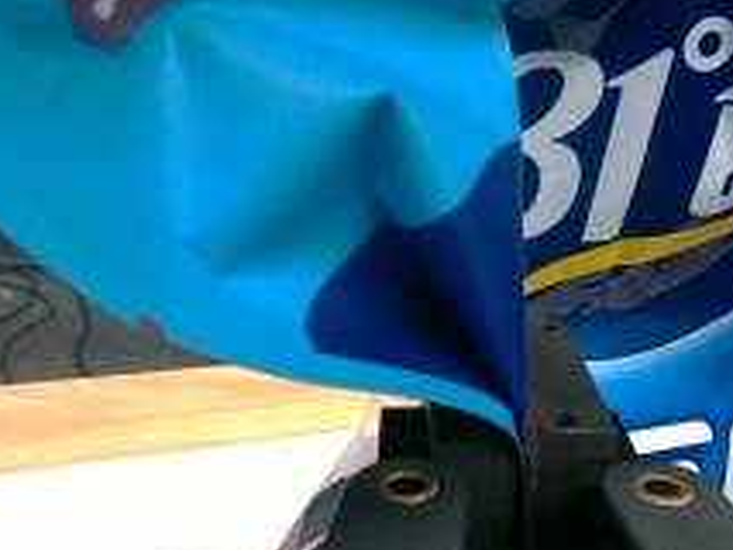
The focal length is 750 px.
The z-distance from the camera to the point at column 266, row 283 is 73 millimeters.
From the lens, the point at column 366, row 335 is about 77 millimeters away.
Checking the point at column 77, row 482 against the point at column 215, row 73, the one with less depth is the point at column 215, row 73.
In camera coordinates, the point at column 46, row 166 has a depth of 66 millimeters.
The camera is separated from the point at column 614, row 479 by 73 millimeters.
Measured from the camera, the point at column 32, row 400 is 447 millimeters away.
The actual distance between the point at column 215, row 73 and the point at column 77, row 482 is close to 360 millimeters.
